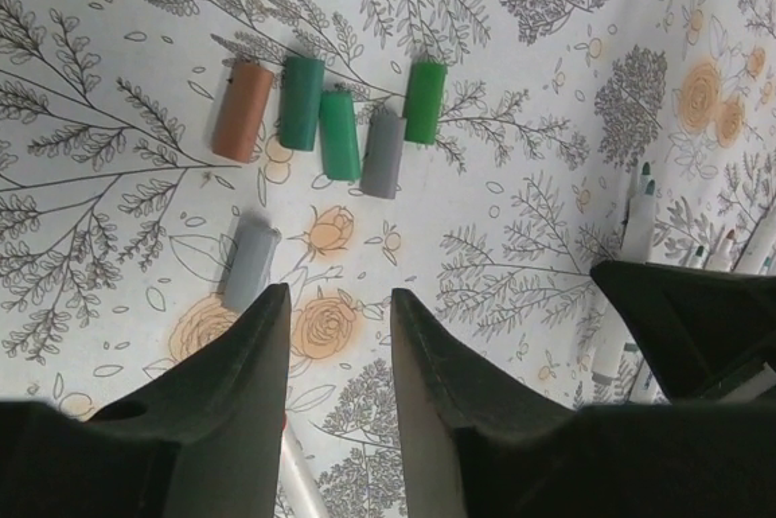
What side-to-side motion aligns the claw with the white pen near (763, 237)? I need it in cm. Close to 28 centimeters right.
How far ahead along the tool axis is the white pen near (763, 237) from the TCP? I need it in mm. About 164 millimeters, forward only.
